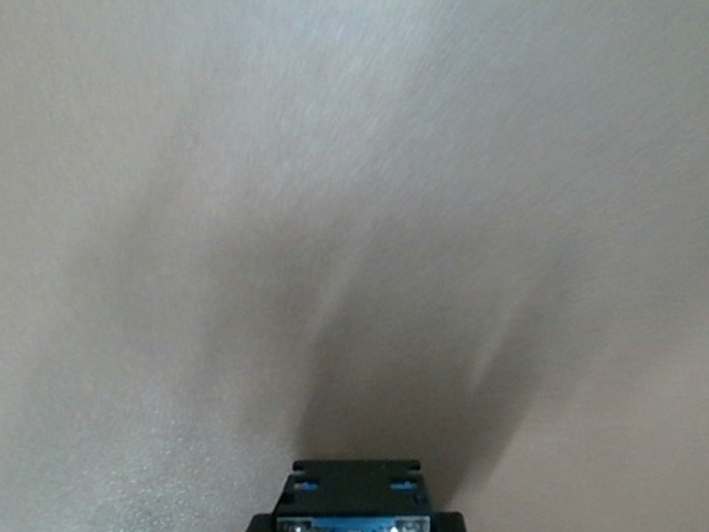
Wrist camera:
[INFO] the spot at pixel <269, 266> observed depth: 16.8 cm
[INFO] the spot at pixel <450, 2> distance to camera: 16.0 cm
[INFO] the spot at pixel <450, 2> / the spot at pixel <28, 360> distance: 14.1 cm
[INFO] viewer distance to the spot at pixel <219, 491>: 17.5 cm
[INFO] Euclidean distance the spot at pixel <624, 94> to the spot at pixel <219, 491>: 15.2 cm
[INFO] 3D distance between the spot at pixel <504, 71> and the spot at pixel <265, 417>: 11.0 cm
